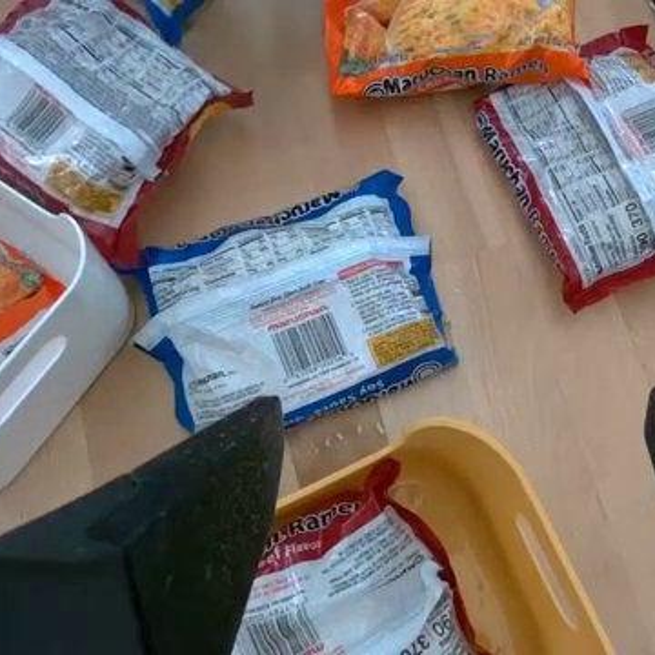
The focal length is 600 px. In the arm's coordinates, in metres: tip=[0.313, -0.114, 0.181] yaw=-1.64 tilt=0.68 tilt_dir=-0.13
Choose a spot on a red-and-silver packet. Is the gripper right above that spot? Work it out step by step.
Red-and-silver packet: pixel (337, 583)
Going straight down, the gripper lands at: (409, 484)
Offset right in the picture ≈ -0.030 m
Offset up in the picture ≈ -0.040 m
Picture right, in the arm's axes = (cos(yaw), sin(yaw)) = (cos(-1.64), sin(-1.64)) = (-0.069, -0.998)
Picture up, in the arm's axes = (-sin(yaw), cos(yaw)) = (0.998, -0.069)
Move = offset right * picture right + offset up * picture up = -0.030 * (-0.069, -0.998) + (-0.040) * (0.998, -0.069) = (-0.038, 0.033) m
Target = tip + move = (0.313, -0.114) + (-0.038, 0.033) = (0.275, -0.081) m
Length of the move = sqrt((-0.038)^2 + 0.033^2) = 0.050 m
Lined up (within 0.02 m)? 0.050 >= 0.02, so no
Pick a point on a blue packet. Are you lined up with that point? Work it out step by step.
Blue packet: pixel (295, 310)
Going straight down, the gripper lands at: (409, 484)
Offset right in the picture ≈ -0.053 m
Offset up in the picture ≈ 0.075 m
Picture right, in the arm's axes = (cos(yaw), sin(yaw)) = (cos(-1.64), sin(-1.64)) = (-0.069, -0.998)
Picture up, in the arm's axes = (-sin(yaw), cos(yaw)) = (0.998, -0.069)
Move = offset right * picture right + offset up * picture up = -0.053 * (-0.069, -0.998) + 0.075 * (0.998, -0.069) = (0.079, 0.048) m
Target = tip + move = (0.313, -0.114) + (0.079, 0.048) = (0.392, -0.066) m
Length of the move = sqrt(0.079^2 + 0.048^2) = 0.092 m
Lined up (within 0.02 m)? 0.092 >= 0.02, so no
